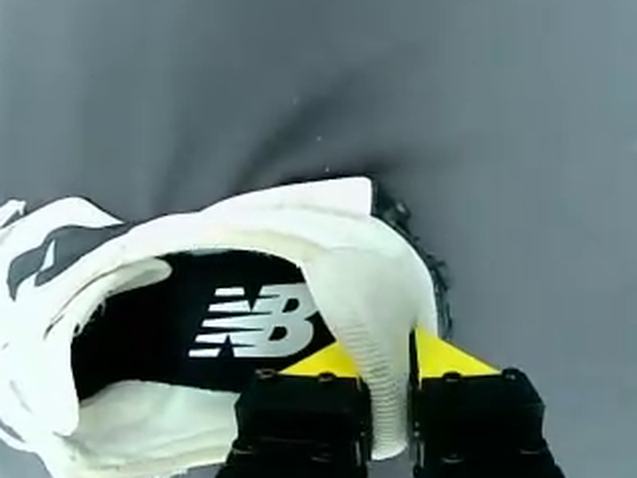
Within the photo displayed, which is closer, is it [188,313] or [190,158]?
[188,313]

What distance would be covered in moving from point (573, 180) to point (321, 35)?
143mm

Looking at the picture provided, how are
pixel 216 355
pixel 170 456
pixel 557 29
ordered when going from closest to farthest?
pixel 170 456 < pixel 216 355 < pixel 557 29

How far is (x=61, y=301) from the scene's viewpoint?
0.111 meters

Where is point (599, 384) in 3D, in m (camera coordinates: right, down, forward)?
(0.155, 0.091, 0.195)

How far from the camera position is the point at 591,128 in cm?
17.5

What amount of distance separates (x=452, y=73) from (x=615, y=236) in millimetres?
122

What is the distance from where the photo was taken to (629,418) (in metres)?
0.197

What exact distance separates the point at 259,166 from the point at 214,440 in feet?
0.398

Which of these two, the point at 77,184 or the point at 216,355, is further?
the point at 77,184

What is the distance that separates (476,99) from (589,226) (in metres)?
0.088

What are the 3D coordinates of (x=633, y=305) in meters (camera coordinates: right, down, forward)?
(0.171, 0.044, 0.186)

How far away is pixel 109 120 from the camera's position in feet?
0.651

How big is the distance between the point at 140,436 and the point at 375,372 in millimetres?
84

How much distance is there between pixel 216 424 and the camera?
127 mm

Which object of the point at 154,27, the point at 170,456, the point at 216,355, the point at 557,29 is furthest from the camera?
the point at 154,27

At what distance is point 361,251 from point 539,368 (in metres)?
0.149

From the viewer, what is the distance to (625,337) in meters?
0.189

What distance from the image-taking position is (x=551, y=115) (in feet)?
0.580

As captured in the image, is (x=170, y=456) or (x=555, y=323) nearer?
(x=170, y=456)

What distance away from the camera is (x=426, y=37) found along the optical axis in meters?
0.178

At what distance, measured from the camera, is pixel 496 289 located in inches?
7.56

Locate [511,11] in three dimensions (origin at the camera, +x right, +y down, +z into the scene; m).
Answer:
(0.093, -0.112, 0.171)
